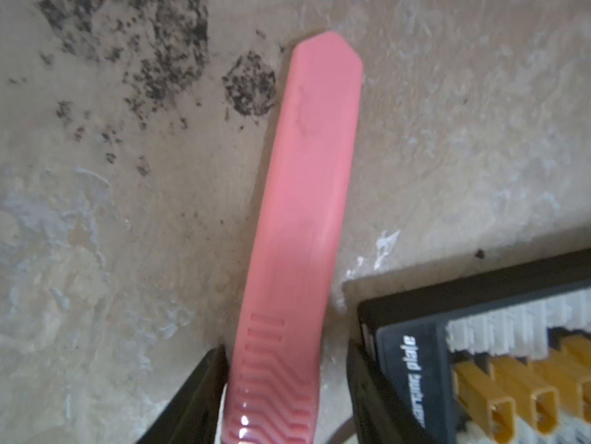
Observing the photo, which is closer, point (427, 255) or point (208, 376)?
point (208, 376)

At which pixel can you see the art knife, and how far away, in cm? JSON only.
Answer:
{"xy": [308, 184], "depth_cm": 8.0}

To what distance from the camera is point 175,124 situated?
0.085 metres

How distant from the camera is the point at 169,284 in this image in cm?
9.2

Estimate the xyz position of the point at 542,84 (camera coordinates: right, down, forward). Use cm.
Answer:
(9.0, -4.7, 9.5)

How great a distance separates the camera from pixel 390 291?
0.100 metres

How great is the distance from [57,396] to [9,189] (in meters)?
0.076

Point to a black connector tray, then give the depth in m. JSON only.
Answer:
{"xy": [508, 346], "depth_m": 0.088}

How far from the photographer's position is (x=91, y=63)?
8.1 centimetres

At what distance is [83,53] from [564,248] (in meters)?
0.190

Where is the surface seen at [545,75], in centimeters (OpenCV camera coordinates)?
(9.1, -5.0, 9.5)

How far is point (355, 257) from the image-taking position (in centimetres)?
9.7

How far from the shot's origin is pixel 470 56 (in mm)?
91

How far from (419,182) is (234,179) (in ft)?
0.226

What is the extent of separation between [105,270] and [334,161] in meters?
0.091

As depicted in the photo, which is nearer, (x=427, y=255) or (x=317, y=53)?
(x=317, y=53)

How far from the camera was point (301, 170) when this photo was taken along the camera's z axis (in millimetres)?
80

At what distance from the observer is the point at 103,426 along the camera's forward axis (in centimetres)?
9.8
